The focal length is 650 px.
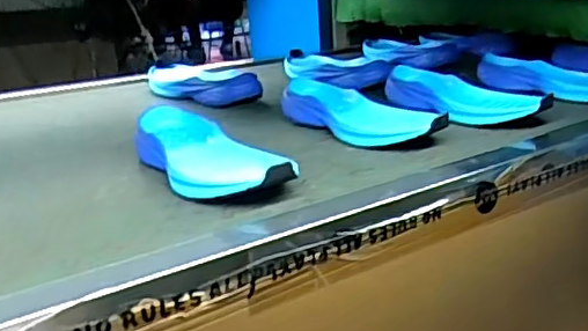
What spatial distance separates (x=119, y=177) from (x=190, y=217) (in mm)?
165

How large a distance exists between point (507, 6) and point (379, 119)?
0.499m

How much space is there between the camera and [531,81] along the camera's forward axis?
100.3 cm

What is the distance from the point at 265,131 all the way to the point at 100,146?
206 millimetres

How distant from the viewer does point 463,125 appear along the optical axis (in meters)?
0.845

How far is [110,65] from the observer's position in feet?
6.811

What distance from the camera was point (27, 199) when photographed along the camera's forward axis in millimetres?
667

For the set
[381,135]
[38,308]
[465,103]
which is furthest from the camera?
[465,103]

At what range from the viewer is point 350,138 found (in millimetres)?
766

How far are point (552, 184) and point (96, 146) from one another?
55.8 centimetres

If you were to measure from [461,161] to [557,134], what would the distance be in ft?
0.551

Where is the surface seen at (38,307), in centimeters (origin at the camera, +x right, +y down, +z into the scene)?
(-16.6, 9.4, 43.9)

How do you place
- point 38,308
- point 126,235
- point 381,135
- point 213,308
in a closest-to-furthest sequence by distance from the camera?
point 38,308
point 213,308
point 126,235
point 381,135

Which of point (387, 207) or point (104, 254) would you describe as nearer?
point (104, 254)

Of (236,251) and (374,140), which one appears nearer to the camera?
(236,251)

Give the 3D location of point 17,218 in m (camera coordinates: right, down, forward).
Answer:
(-0.248, 0.049, 0.616)

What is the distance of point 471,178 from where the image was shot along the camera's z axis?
0.648 m

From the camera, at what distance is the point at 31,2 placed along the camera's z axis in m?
2.023

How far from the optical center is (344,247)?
0.561m

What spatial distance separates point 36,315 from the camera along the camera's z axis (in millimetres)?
435

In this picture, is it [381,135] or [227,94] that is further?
[227,94]

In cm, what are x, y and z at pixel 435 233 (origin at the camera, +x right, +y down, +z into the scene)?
(14.0, 6.7, 62.6)

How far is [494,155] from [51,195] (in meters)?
0.472
